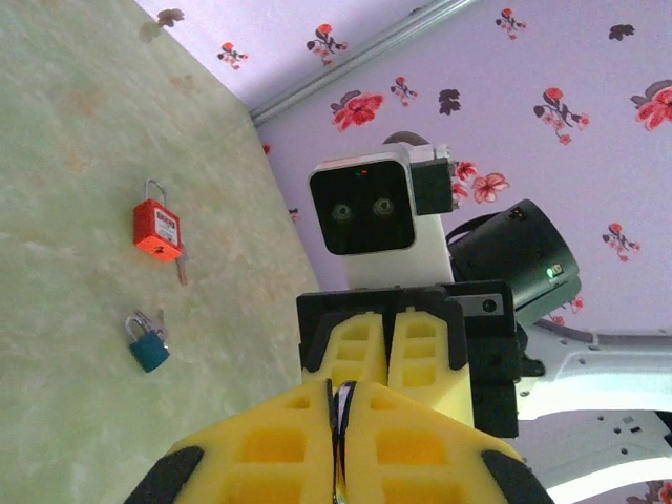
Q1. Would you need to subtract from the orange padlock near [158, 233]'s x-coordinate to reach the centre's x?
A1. no

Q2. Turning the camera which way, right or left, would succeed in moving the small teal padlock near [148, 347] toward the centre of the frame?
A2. left

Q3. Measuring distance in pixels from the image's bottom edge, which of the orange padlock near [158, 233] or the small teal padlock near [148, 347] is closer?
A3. the small teal padlock

